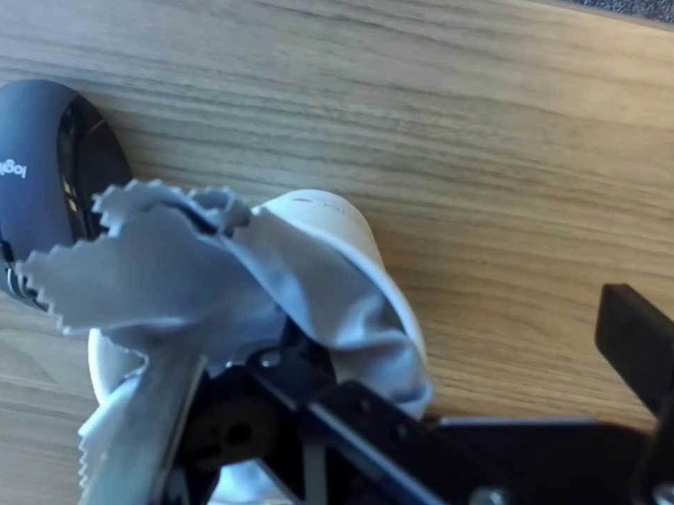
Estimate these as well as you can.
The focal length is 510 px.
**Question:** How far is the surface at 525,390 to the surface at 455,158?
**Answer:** ~0.119 m

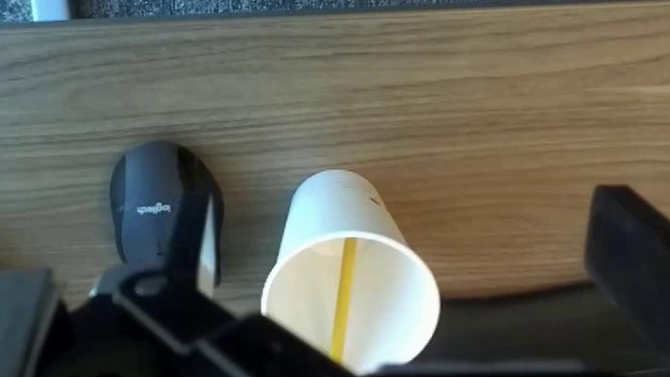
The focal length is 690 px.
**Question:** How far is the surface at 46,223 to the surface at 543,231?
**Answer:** ~0.329 m

